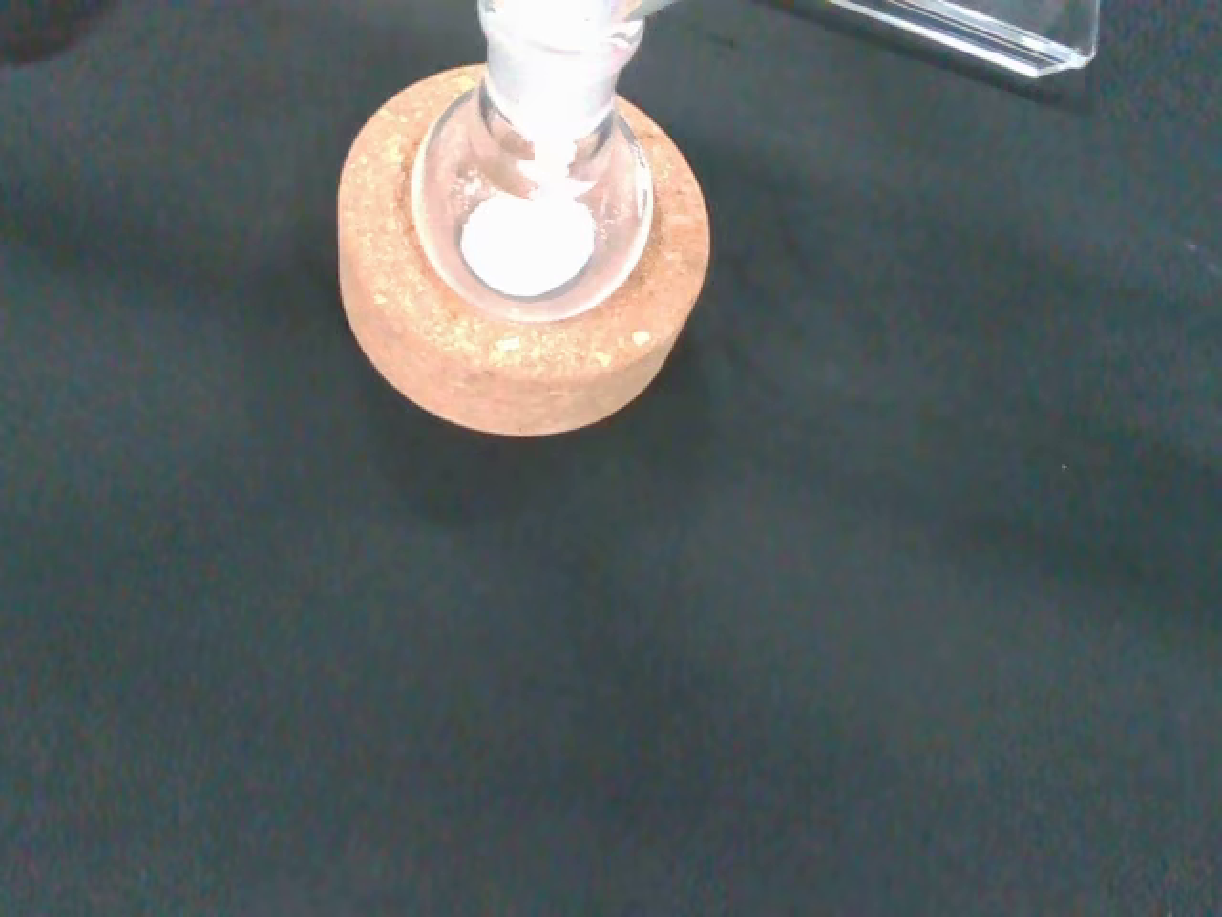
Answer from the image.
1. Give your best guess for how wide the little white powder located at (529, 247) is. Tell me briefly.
Roughly 2.8 centimeters.
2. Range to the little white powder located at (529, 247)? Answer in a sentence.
It's about 23.7 centimeters away.
